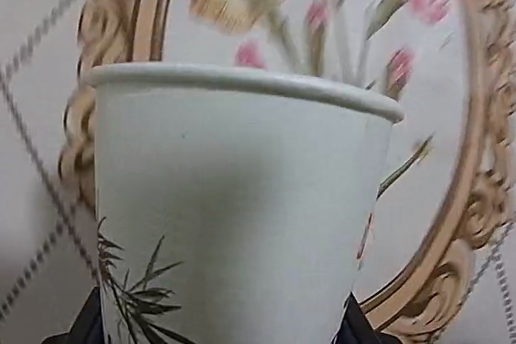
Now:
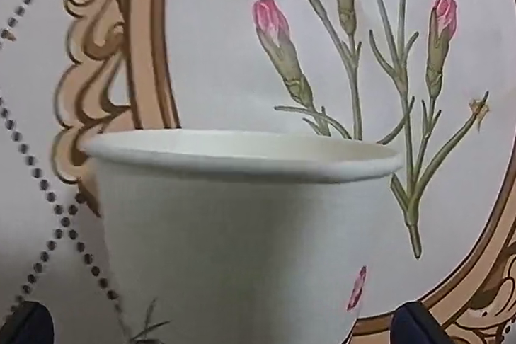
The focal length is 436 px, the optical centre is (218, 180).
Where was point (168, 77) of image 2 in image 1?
hidden
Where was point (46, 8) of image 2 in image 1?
[61, 33]
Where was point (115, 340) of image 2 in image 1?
hidden
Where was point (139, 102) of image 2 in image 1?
hidden
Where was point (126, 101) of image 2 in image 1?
hidden
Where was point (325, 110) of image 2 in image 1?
hidden
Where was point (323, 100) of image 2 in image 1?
hidden
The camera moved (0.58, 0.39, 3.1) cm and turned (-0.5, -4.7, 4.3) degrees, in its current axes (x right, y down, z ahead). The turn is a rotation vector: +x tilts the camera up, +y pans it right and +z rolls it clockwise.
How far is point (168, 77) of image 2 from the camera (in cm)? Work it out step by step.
In image 1: hidden, so can't triangulate
Depth ≈ 14.1 cm
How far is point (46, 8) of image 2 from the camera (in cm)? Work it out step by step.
In image 1: (61, 33)
Lens distortion: too large to triangulate
Depth ≈ 13.8 cm
